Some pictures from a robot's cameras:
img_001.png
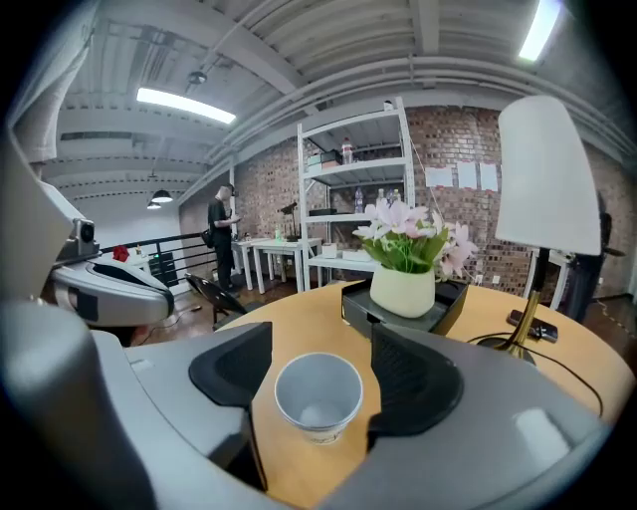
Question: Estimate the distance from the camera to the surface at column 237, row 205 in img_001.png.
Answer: around 10 ft

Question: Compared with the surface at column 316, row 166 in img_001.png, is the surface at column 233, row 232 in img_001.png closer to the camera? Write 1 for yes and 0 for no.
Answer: 0

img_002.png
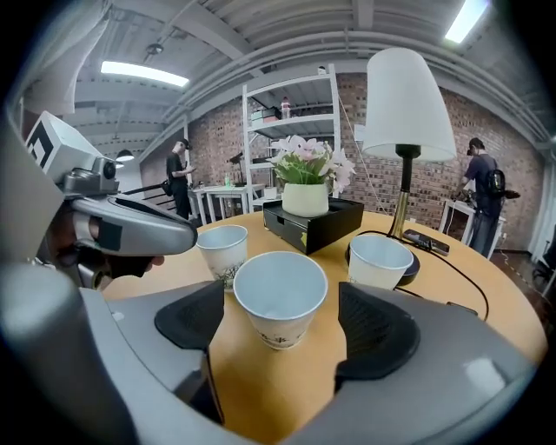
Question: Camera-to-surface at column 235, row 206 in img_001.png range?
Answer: around 10 ft

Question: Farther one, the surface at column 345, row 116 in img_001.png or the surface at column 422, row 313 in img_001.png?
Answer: the surface at column 345, row 116 in img_001.png

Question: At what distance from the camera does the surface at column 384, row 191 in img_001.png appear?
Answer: around 5 ft

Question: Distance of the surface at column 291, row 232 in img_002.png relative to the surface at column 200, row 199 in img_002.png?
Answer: around 8 ft

